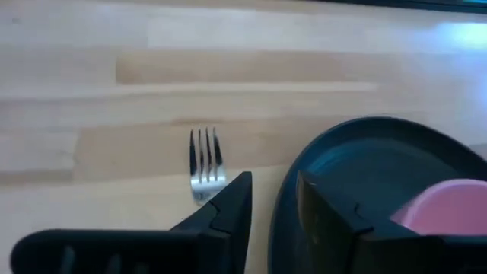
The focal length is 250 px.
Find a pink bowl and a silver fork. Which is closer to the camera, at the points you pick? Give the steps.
Pink bowl: pixel (447, 210), depth ≈ 16.2 cm
Silver fork: pixel (208, 177), depth ≈ 20.2 cm
Compare the depths: 16.2 < 20.2
Closer: pink bowl
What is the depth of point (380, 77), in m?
0.30
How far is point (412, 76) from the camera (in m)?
0.32
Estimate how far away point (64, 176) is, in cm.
18.5
